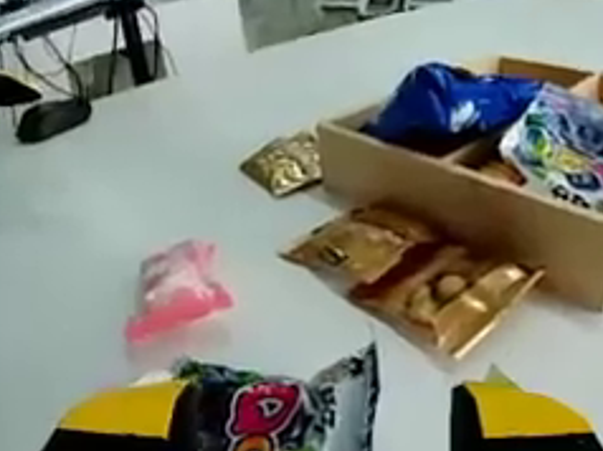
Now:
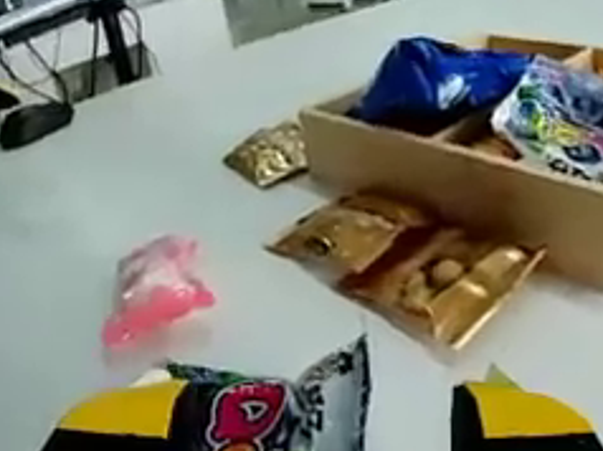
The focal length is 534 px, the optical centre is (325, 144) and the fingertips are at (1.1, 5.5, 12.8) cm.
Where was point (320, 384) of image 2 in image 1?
[333, 386]
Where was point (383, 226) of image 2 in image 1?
[393, 241]
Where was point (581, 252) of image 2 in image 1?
[577, 273]
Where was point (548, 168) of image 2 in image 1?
[550, 194]
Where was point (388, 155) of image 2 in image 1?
[400, 173]
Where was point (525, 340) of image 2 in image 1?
[523, 352]
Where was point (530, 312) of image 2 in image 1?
[527, 328]
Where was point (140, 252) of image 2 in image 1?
[163, 255]
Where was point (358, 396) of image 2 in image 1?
[367, 398]
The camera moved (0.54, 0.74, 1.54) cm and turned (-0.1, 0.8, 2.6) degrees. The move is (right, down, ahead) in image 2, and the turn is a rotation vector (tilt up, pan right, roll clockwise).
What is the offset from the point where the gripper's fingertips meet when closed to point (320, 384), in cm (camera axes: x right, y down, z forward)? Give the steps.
Match in image 1: (333, 386)
Lens distortion: too large to triangulate
Depth ≈ 14.8 cm
Right of the camera ≈ -0.1 cm
Down from the camera ≈ 7.2 cm
From the fingertips = (right, down, depth) - fingertips = (-0.1, 7.2, 14.8) - (1.1, 5.5, 12.8) = (-1.2, 1.7, 2.0) cm
Would closing now pinch that exact spot? no
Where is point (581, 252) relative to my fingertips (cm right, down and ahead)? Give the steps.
Match in image 1: (577, 273)
Lens distortion: too large to triangulate
Depth ≈ 19.8 cm
Right of the camera ≈ 10.5 cm
Down from the camera ≈ 4.4 cm
From the fingertips = (right, down, depth) - fingertips = (10.5, 4.4, 19.8) - (1.1, 5.5, 12.8) = (9.4, -1.1, 7.0) cm
Would closing now pinch that exact spot? no
